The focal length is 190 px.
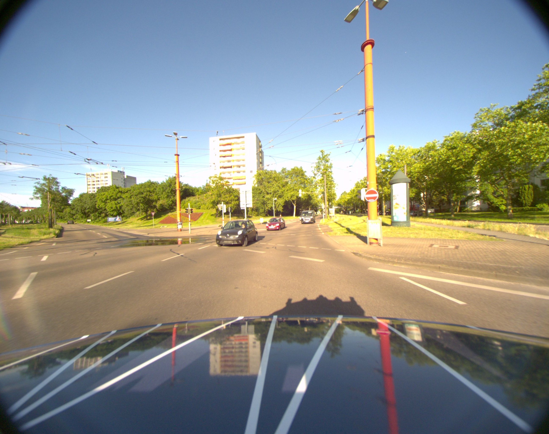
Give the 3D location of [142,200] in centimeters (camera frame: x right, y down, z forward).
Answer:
(-3138, -440, 4544)

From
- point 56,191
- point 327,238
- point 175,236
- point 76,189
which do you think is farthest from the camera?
point 76,189

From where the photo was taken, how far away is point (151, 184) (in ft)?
222

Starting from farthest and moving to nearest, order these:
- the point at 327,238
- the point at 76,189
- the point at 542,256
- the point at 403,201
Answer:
the point at 76,189 > the point at 403,201 > the point at 327,238 > the point at 542,256

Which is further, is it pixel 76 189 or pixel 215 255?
pixel 76 189

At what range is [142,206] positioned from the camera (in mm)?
46082

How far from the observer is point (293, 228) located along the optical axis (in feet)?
80.5

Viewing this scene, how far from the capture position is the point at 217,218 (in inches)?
1938

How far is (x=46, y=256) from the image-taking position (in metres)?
9.98

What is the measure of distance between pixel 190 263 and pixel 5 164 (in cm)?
1541

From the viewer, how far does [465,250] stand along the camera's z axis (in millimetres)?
7829

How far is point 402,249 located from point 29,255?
61.2 ft

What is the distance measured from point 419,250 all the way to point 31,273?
47.4 feet

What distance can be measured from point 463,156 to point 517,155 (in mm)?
10169

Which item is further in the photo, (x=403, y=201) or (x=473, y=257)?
(x=403, y=201)

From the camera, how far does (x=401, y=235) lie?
1311 centimetres

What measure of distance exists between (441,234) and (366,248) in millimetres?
7184

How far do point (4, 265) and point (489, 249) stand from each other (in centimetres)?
1971

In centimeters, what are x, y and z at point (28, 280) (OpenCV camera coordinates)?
(-718, 178, 560)

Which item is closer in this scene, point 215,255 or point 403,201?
point 215,255

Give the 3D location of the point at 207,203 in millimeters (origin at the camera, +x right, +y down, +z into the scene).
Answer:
(-19163, -4320, 54461)

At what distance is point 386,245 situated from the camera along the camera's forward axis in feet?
31.7

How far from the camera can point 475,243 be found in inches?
360
